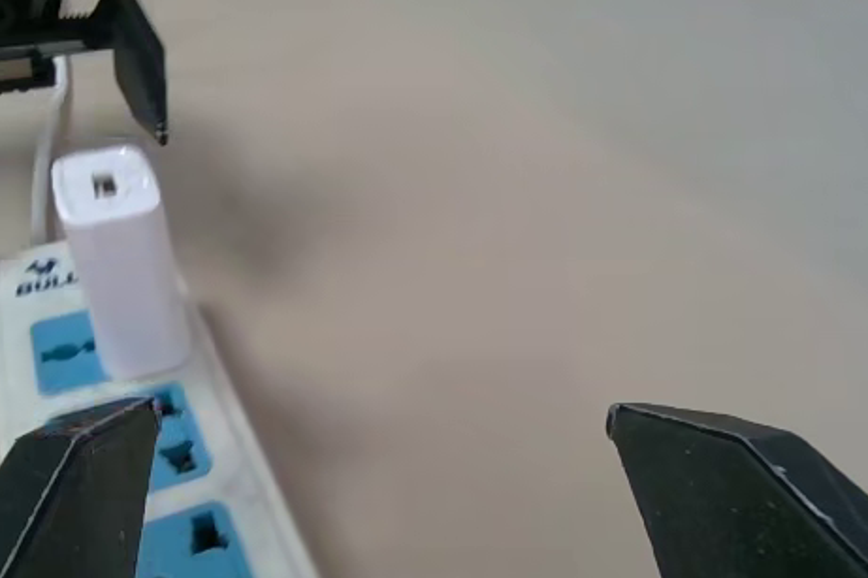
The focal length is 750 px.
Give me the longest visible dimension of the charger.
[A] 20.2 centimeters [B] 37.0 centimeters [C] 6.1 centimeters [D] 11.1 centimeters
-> C
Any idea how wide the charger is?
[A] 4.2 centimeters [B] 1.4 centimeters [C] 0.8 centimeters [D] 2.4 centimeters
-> D
